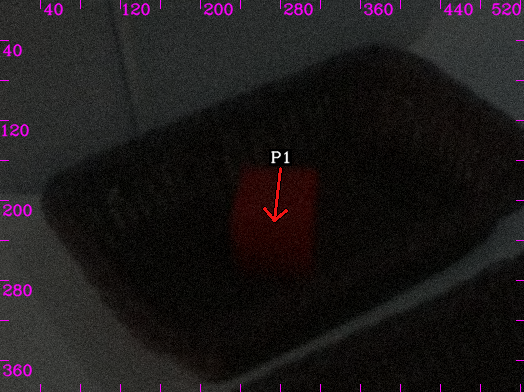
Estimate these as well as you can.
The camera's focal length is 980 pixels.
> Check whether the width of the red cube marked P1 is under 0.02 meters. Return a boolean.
false
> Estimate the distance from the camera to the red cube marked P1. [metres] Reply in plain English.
Judging by eye, the red cube marked P1 is 0.595 meters from the camera.
